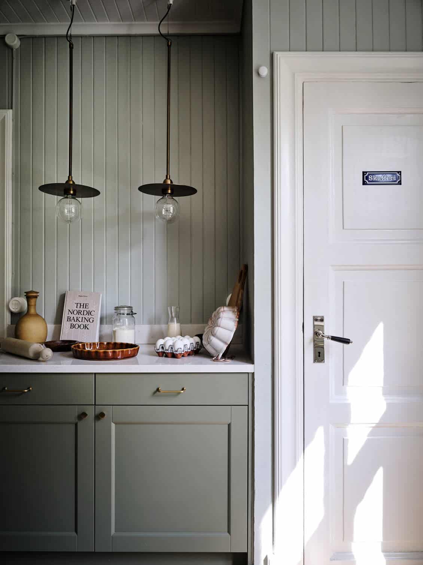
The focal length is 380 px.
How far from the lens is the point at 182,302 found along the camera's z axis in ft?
7.07

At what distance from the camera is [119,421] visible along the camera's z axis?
1.62m

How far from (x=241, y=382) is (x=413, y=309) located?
0.81 m

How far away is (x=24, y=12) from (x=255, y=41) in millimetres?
1360

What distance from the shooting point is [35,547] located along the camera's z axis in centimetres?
162

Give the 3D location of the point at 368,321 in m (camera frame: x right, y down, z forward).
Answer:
(0.68, 0.17, 1.64)

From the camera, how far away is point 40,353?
5.52 feet

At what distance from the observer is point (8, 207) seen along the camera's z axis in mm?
2146

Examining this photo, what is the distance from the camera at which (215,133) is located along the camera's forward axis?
2.15 m

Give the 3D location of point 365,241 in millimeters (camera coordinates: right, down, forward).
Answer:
(662, -175, 1627)

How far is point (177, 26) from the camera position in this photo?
2.12 m

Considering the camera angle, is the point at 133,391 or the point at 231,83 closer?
the point at 133,391

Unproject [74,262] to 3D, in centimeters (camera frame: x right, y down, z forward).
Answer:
(-78, -11, 217)

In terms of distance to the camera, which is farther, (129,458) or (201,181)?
(201,181)

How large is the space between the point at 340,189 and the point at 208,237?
788 mm

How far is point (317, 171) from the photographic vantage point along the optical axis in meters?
1.62

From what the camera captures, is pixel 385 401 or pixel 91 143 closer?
pixel 385 401

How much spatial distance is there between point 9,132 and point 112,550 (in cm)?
218

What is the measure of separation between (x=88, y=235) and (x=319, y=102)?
4.53ft

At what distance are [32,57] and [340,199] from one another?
75.1 inches

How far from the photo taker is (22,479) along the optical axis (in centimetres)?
162
